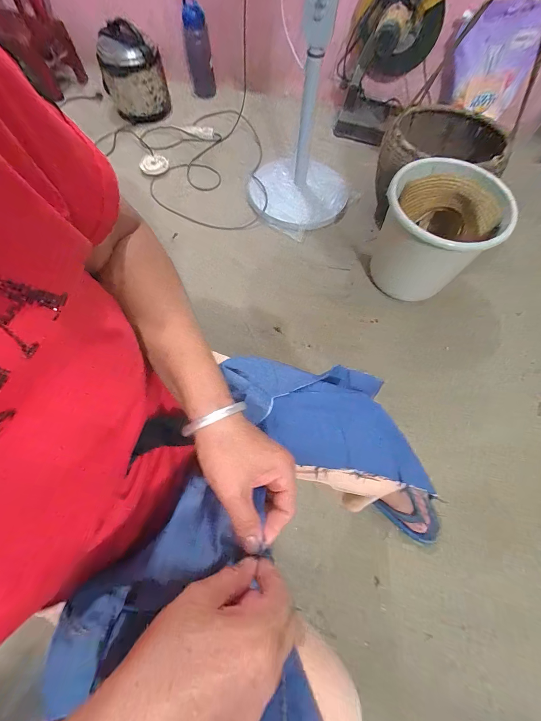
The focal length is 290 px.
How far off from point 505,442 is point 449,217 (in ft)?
2.332

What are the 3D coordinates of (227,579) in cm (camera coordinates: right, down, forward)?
(-3.2, 16.6, 22.1)

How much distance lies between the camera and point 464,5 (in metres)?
1.637

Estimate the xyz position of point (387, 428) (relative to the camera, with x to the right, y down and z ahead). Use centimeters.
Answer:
(15.9, 9.3, 39.7)

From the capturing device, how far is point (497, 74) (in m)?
1.480

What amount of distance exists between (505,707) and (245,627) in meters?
0.841

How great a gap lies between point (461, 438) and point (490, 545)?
0.298m

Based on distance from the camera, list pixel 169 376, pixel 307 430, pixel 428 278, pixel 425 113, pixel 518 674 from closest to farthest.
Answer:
pixel 169 376, pixel 307 430, pixel 518 674, pixel 428 278, pixel 425 113

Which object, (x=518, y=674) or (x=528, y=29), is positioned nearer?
(x=518, y=674)

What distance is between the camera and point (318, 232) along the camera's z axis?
117.0 centimetres

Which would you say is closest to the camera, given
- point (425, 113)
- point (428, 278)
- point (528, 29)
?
point (428, 278)

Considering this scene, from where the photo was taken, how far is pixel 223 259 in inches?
43.84

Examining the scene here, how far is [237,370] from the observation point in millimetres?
378

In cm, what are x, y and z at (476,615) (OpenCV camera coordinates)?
(46.9, 58.1, 66.4)

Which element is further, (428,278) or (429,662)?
(428,278)

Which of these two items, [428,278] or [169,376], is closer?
[169,376]

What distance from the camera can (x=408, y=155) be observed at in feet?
3.293

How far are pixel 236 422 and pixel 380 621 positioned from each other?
0.740m

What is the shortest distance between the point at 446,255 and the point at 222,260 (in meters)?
0.769

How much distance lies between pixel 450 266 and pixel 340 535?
87.8 centimetres

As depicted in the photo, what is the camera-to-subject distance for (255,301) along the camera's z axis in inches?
41.04

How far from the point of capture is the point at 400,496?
0.698 metres

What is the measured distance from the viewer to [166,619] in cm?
18.3
